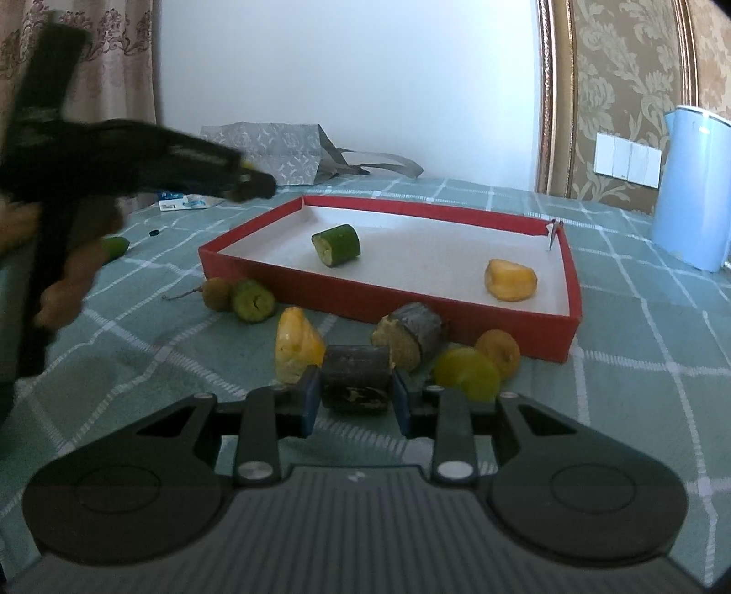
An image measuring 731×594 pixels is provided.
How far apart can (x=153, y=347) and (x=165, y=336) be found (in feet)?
0.046

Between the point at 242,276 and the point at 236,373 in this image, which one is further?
the point at 242,276

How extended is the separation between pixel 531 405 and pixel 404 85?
32.84 inches

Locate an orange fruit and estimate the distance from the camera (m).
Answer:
(500,350), 0.177 m

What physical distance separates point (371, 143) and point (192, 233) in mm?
557

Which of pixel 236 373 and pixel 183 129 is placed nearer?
pixel 236 373

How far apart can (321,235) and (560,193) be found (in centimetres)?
58.4

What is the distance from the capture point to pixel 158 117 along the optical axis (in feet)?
3.333

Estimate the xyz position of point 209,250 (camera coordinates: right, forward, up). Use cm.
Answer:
(-14.1, 30.3, 3.9)

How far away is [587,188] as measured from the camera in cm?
58.8

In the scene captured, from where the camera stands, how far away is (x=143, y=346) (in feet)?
0.727

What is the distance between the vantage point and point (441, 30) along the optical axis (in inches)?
24.12

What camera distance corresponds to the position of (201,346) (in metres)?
0.223

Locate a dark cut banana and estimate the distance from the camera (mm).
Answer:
(411, 338), 184 mm

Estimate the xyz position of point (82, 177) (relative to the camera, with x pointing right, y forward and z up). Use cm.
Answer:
(-12.5, 11.2, 5.2)

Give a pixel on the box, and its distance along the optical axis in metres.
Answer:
[389,299], 0.221 metres

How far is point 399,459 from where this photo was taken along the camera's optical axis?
14.4 cm

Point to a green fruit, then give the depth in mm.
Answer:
(466, 373), 158 mm

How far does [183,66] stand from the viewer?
880 mm

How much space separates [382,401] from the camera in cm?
14.3

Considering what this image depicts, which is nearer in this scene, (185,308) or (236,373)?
(236,373)
